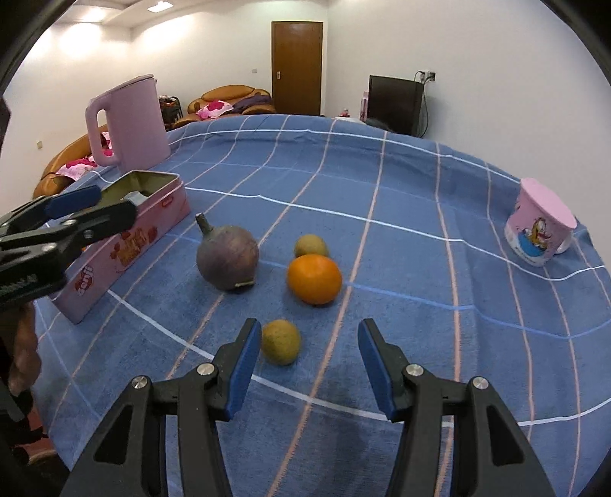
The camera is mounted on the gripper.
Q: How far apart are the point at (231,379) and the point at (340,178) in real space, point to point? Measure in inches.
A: Straight line: 11.8 inches.
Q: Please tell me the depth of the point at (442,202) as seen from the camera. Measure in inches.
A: Roughly 11.1 inches from the viewpoint.
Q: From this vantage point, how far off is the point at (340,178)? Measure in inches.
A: About 12.4 inches from the camera.
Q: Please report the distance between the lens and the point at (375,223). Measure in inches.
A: I'd estimate 9.4 inches.
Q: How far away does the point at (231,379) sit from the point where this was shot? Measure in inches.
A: Depth: 2.8 inches.
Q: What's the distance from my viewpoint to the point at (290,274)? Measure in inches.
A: Its depth is about 6.4 inches.
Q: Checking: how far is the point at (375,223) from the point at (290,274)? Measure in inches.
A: Around 4.9 inches, point to point.
